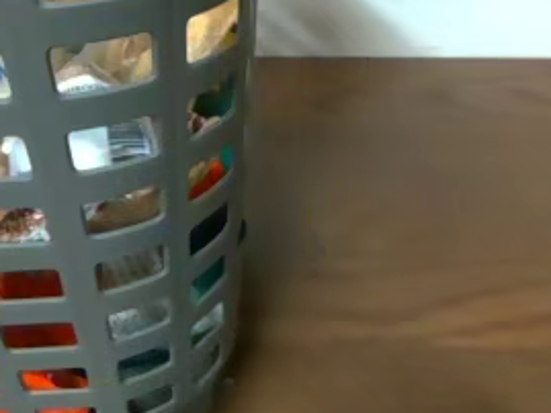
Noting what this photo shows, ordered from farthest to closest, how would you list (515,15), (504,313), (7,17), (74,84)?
(515,15) → (504,313) → (74,84) → (7,17)

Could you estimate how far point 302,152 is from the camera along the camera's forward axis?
1.601 feet

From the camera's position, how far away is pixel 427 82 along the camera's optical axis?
57.4 cm

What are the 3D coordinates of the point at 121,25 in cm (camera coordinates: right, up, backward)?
(-3.5, 4.2, -15.2)

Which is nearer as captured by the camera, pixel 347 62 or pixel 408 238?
pixel 408 238

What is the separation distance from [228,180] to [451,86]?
0.399 m

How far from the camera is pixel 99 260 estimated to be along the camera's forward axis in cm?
19.6

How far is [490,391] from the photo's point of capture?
30.9cm

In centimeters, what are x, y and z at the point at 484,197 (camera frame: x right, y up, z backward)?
(13.7, 0.6, -43.3)

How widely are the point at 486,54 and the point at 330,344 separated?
390 millimetres

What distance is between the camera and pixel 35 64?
15.1 cm

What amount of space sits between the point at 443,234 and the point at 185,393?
0.674 ft

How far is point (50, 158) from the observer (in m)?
0.169

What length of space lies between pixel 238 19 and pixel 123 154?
5.1 centimetres

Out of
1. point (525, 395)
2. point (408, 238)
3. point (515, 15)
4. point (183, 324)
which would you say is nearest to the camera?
point (183, 324)

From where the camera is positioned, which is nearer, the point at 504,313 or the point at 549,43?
the point at 504,313

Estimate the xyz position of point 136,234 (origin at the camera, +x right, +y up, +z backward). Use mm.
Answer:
(-40, -8, -196)

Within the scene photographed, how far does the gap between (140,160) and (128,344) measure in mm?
73

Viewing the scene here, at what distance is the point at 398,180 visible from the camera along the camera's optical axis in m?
0.453

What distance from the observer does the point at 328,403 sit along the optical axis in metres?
0.308

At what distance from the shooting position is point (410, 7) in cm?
59.3

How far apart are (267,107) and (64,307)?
36.5 centimetres

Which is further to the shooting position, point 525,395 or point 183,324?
point 525,395
